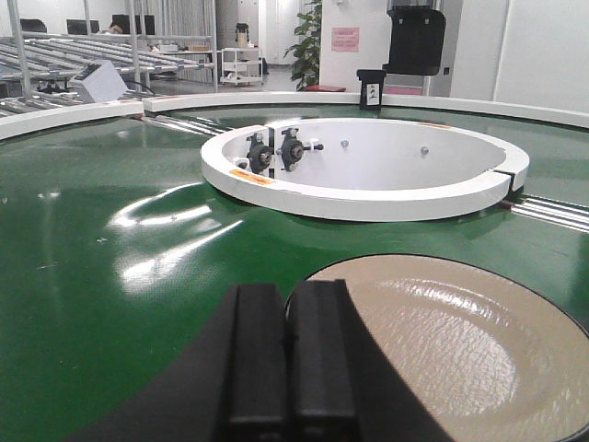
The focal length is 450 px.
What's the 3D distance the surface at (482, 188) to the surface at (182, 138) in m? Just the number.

0.677

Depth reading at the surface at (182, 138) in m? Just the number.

1.063

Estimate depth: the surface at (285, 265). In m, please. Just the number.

0.498

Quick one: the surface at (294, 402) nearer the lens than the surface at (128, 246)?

yes

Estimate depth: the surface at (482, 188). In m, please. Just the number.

0.651

